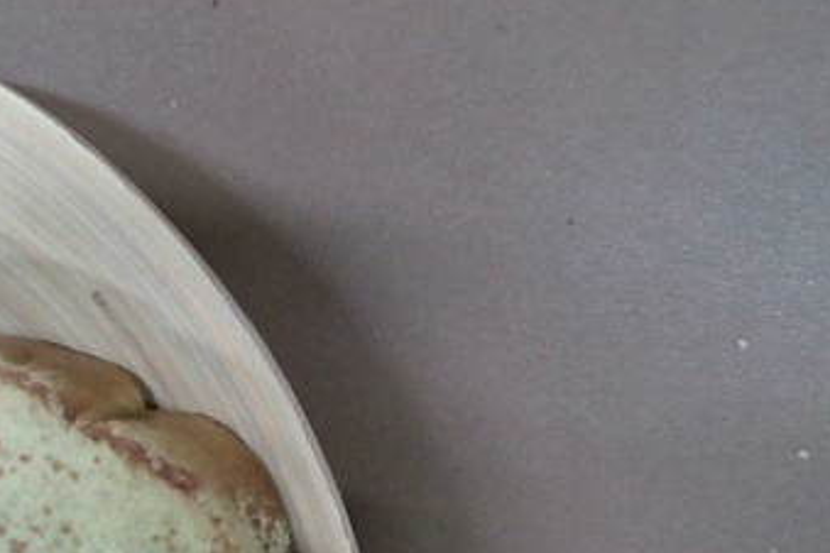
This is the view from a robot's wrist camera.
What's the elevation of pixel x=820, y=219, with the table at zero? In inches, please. Its height is 0.0 in.
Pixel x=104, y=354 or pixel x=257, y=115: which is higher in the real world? Pixel x=104, y=354 is higher.
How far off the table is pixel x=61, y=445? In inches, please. Its height is 2.0 in.
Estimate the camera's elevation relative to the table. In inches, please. The camera is at 8.1 in.
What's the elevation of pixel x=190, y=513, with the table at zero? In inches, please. It's 2.1 in up.
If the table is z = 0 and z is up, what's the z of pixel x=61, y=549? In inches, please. It's 1.9 in up.
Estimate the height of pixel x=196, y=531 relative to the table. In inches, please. Its height is 2.1 in.
